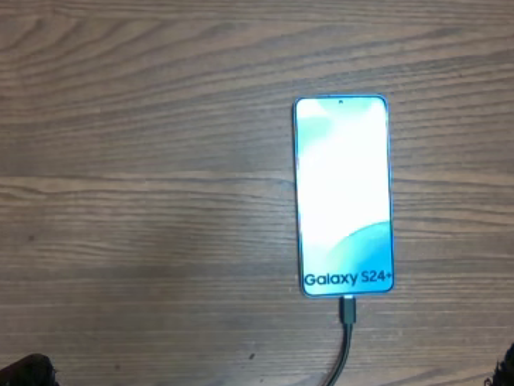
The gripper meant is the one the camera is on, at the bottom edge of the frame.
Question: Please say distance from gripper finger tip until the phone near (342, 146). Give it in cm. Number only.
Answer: 28.7

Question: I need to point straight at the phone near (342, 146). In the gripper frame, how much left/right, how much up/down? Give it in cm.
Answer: right 4.7, then down 3.5

